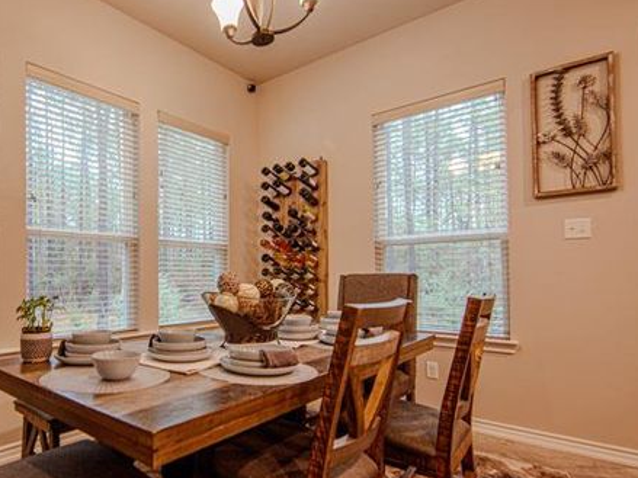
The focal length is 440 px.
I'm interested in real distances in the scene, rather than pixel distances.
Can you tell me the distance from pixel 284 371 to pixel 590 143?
2.56 m

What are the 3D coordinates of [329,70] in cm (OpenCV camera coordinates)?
(-2, -138, 393)

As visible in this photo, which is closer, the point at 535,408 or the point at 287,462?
the point at 287,462

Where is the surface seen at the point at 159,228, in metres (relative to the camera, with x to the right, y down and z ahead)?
(-1.20, -0.08, 3.05)

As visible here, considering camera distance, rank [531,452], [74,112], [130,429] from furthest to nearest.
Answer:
[531,452], [74,112], [130,429]

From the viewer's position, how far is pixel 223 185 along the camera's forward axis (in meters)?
3.80

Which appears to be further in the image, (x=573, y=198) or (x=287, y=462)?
(x=573, y=198)

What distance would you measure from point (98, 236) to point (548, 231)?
2751 millimetres

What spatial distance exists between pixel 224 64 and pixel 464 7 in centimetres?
175

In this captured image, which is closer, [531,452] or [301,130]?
[531,452]

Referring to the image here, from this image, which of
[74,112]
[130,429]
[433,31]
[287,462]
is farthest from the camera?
[433,31]

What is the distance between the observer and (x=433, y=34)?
11.7 feet

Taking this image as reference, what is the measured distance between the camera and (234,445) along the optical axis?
53.3 inches

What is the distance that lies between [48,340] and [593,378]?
2962 millimetres

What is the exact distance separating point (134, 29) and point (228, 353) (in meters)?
2.65

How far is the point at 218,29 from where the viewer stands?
10.7 feet

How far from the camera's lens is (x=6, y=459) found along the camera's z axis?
189 centimetres

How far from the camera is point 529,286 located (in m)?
3.20

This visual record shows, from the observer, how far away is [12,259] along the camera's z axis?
203 cm

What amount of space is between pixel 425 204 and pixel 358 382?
8.14 ft

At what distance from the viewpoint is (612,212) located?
3060 millimetres

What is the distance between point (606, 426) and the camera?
9.77 ft

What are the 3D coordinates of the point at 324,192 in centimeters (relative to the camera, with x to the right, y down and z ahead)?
(-4, -37, 384)
